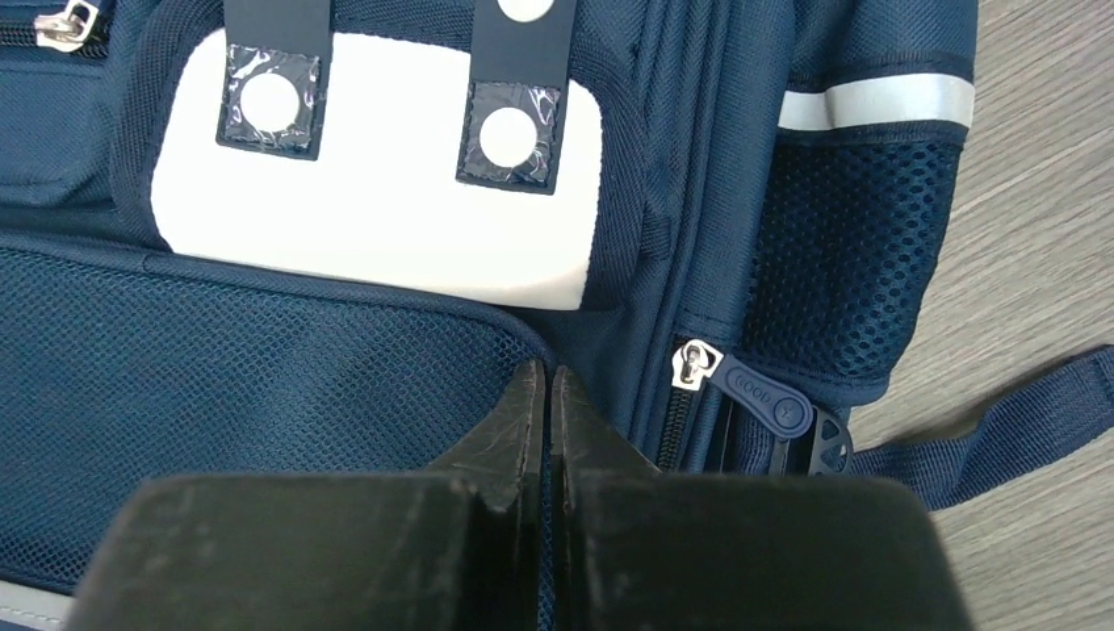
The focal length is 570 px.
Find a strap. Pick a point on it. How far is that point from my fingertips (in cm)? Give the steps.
Where the fingertips would meet: pixel (548, 382), depth: about 14.9 cm
Strap: pixel (1054, 414), depth: about 18.6 cm
Ahead = object depth - fingertip depth = 18.6 - 14.9 = 3.7 cm
Right of the fingertips: about 16.6 cm
Down from the fingertips: about 1.5 cm
Total distance = sqrt(ahead^2 + right^2 + down^2) = sqrt(3.7^2 + 16.6^2 + 1.5^2) = 17.1 cm
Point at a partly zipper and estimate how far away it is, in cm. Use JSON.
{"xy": [71, 32], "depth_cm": 14.3}
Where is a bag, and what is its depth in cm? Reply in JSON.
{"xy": [210, 360], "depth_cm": 14.2}
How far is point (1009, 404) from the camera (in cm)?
19.2
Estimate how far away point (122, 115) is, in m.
0.136
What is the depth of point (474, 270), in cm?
13.8
